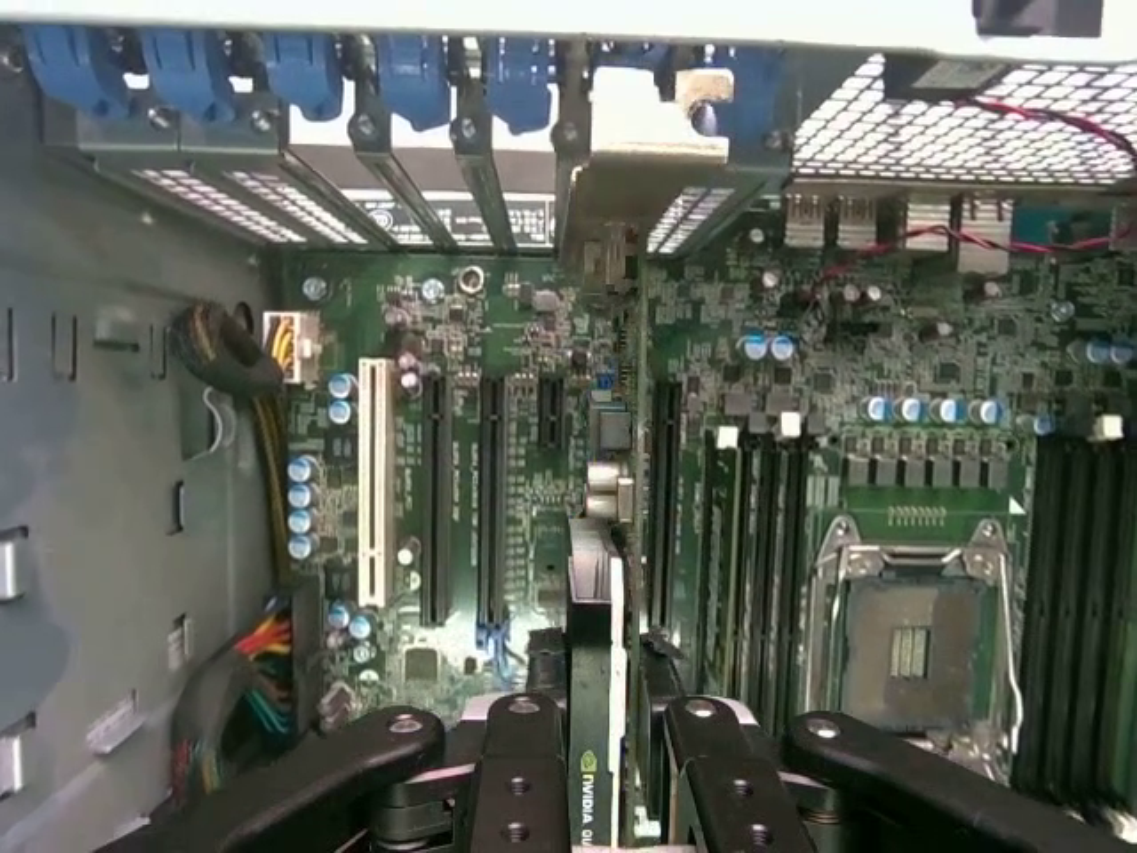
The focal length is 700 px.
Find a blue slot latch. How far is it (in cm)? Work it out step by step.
Pixel: (411, 80)
Edges: (381, 87), (446, 77)
Size in the image = √((446 - 381)² + (87 - 77)²) = 66 px
Real size ≈ 1.2 cm
Distance from the camera = focal length · real size / size in the image = 700 · 1.2 / 66 = 12.7 cm
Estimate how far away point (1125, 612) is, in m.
0.261
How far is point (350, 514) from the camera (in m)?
0.251
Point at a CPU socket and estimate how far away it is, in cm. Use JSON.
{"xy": [924, 642], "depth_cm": 26.1}
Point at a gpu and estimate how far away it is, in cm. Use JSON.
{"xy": [599, 660], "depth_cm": 12.9}
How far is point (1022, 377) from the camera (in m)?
0.255
